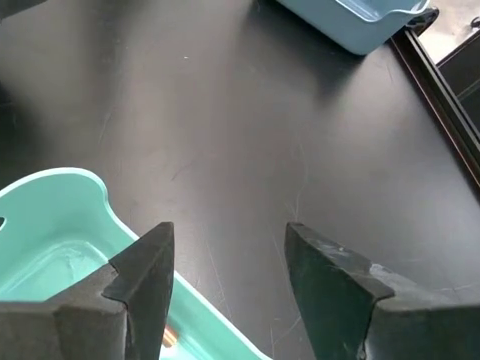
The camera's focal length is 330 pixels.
If each half of the frame held a separate inventory, which half's inventory, right or left, would be missing the teal bin at [60, 235]?
right
Nudging the teal bin at [60, 235] so it sits nearer the image's vertical centre line means moving it which way, right or left?
right
Which way should the wrist camera pan, left or right, to push the pale blue plastic bin at [358, 23] out of the image soonest?
left
